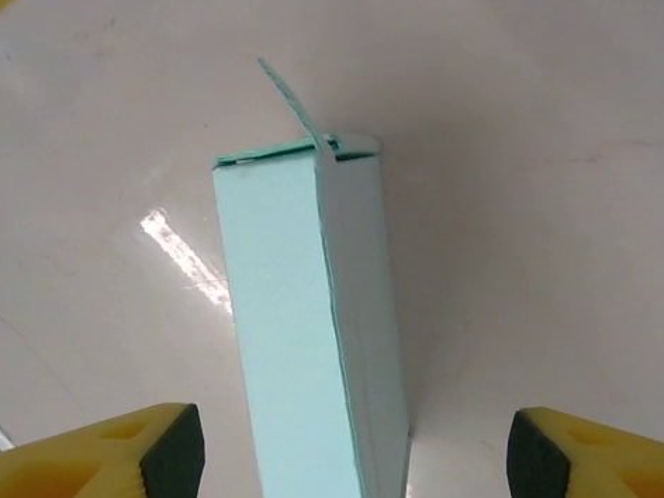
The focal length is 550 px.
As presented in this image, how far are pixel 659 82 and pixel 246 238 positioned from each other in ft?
0.627

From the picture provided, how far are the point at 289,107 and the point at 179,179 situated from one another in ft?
0.226

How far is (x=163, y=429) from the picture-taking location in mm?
80

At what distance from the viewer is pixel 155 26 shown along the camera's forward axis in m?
0.272

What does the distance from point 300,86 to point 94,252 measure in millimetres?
144

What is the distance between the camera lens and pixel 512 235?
0.257 meters

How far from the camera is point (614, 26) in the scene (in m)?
0.232

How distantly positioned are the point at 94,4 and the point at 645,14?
0.259m

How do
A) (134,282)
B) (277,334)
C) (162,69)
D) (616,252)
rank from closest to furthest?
1. (277,334)
2. (616,252)
3. (162,69)
4. (134,282)

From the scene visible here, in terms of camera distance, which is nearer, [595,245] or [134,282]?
[595,245]

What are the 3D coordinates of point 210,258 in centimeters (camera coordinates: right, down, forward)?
(-6.3, 0.5, 29.0)

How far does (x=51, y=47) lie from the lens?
0.936ft

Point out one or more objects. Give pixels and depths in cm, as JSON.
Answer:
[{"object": "paper box", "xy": [317, 360], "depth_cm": 17.6}]

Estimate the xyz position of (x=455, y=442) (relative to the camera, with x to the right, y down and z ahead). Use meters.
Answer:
(0.063, 0.099, 0.282)

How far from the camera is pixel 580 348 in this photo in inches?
10.26

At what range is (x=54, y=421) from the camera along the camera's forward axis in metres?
0.330

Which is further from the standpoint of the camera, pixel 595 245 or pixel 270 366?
pixel 595 245

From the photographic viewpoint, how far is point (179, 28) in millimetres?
270
